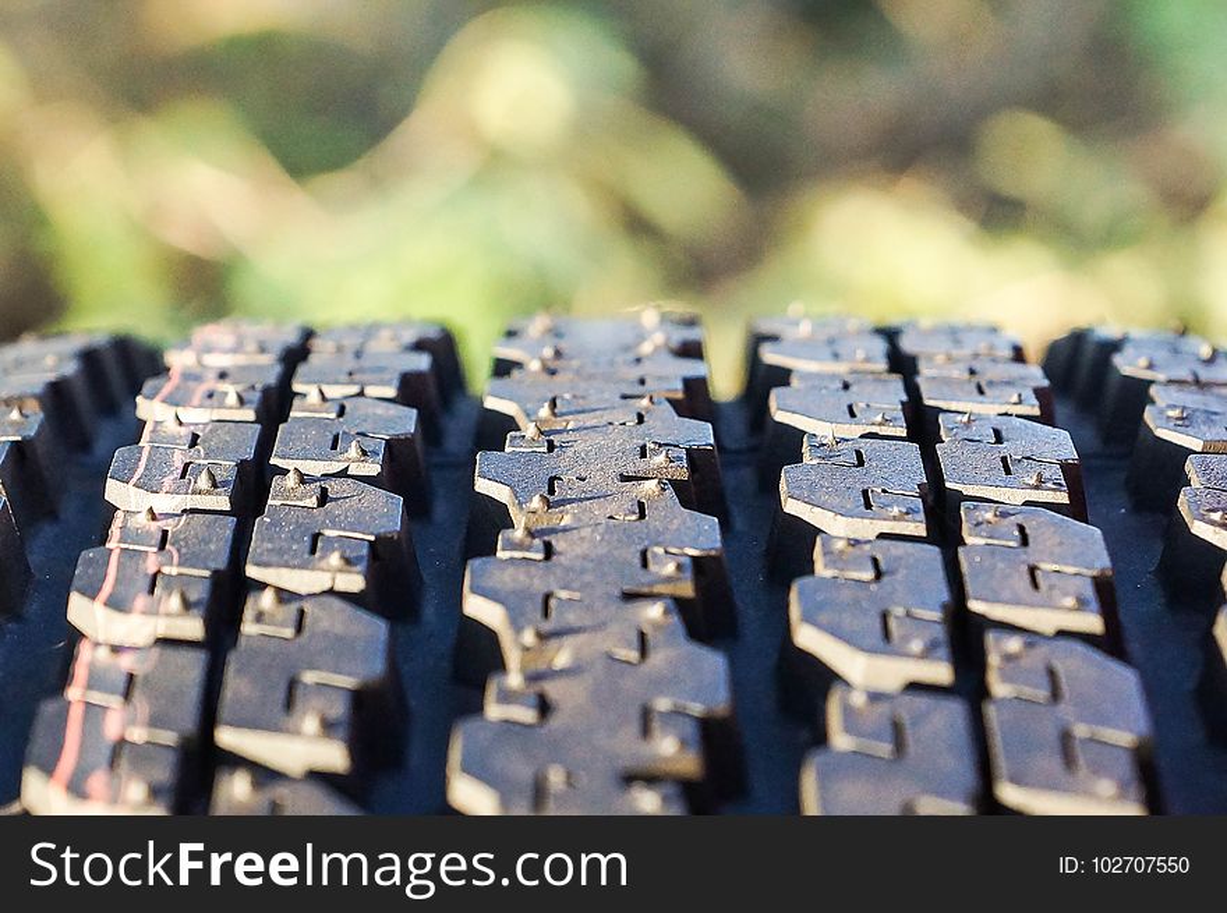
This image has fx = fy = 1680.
Say the depth of the tread block @ column 598, row 725.
Maybe 0.241 meters.
what length is the tread block @ column 598, row 725
It measures roughly 0.043 meters.
